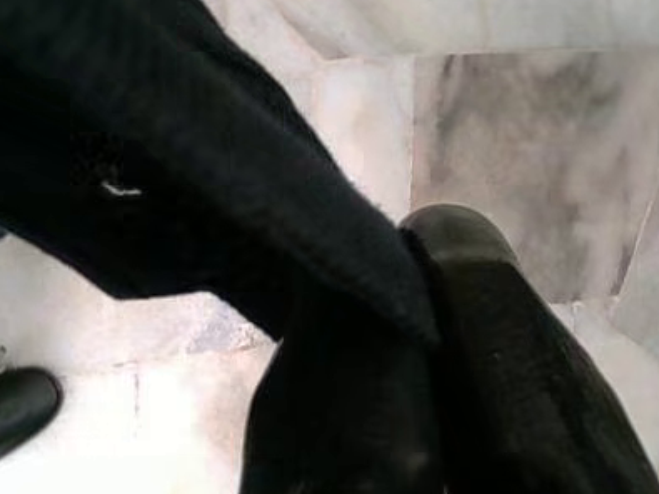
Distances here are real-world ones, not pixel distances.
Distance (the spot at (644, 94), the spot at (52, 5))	0.949 meters.
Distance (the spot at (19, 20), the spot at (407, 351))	0.054 meters.
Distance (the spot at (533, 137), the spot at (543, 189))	0.065 meters.
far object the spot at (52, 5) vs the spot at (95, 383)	The spot at (95, 383).
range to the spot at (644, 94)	0.898 meters.
